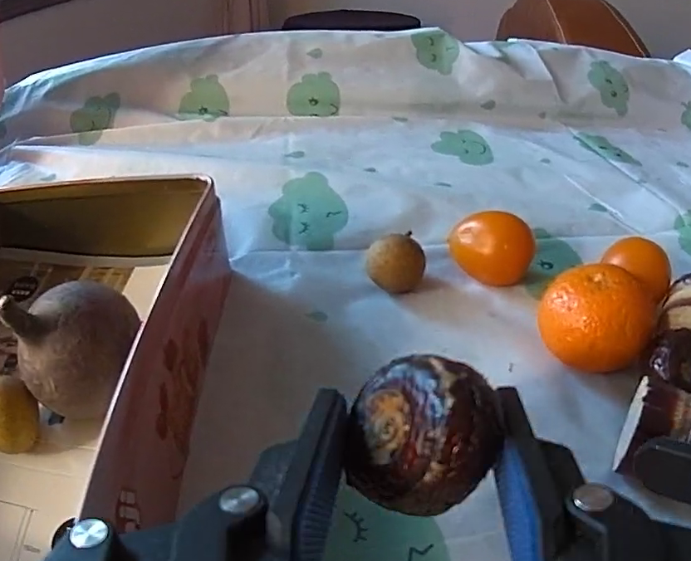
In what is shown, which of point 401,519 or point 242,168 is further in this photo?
point 242,168

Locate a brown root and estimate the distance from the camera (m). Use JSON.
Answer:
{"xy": [74, 347], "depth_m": 0.142}

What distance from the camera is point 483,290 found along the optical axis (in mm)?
223

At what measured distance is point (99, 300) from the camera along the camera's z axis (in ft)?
0.51

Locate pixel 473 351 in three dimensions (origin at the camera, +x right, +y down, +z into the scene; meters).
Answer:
(0.050, 0.028, 0.193)

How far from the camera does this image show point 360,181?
11.58 inches

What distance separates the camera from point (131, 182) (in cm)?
21.8

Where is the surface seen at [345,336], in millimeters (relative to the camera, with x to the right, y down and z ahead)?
(0, 22, 201)

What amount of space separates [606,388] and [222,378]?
14.6 cm

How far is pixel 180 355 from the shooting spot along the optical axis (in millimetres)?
161

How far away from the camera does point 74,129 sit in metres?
0.37

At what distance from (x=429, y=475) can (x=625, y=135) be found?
427mm

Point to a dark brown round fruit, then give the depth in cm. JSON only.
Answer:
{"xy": [423, 434], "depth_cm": 9.5}

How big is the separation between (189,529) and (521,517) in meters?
0.06

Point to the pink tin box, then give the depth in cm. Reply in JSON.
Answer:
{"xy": [157, 372], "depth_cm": 14.1}

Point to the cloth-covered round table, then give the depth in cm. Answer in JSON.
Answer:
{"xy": [431, 139], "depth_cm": 37.4}

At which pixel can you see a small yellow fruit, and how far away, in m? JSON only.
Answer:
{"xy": [7, 413], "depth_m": 0.140}

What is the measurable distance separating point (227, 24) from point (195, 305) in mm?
2380

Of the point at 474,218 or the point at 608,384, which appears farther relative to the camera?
the point at 474,218

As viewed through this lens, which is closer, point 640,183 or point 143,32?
point 640,183

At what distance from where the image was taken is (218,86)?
0.40 meters

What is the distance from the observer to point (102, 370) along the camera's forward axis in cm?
14.7
